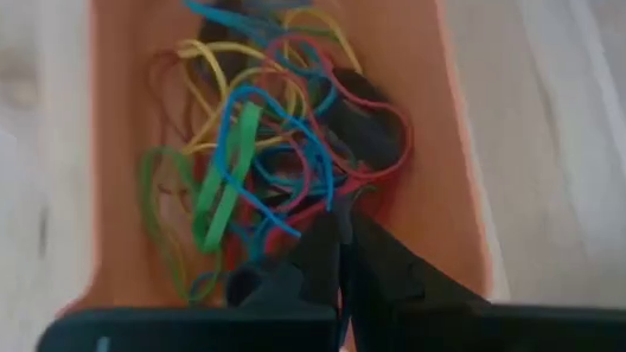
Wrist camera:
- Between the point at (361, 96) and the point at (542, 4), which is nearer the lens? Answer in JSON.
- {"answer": "point at (361, 96)"}
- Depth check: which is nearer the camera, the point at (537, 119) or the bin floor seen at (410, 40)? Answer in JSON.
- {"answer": "bin floor seen at (410, 40)"}
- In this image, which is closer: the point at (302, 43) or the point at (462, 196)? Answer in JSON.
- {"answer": "point at (462, 196)"}
